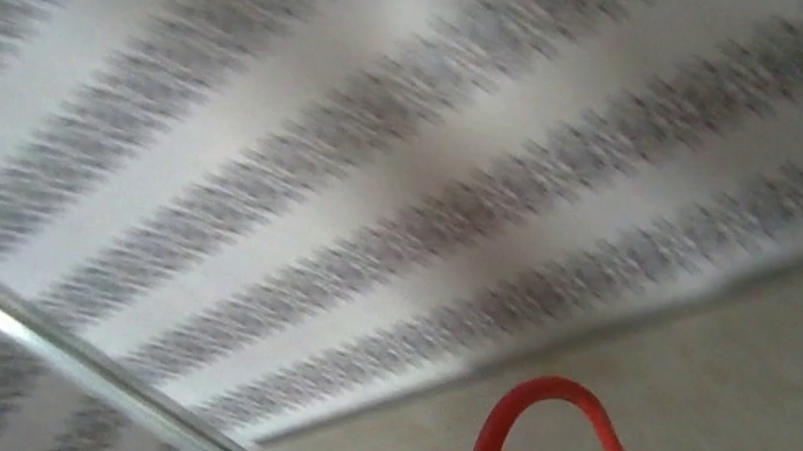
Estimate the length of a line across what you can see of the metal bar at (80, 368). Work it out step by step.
Actual size ~ 5.6 cm
Edge pixels: (72, 381), (95, 347)
Size in the image = sqrt((95 - 72)**2 + (381 - 347)**2) = 41 px
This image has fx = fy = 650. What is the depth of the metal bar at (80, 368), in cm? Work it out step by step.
Distance = focal length * actual size / size in the image = 650 * 5.6 / 41 = 88.8 cm
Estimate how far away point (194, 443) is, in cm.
99.1
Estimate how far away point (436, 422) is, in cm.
77.2
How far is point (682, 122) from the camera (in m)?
0.53
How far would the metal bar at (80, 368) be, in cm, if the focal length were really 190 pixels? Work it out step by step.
Distance = focal length * actual size / size in the image = 190 * 5.6 / 41 = 26.0 cm
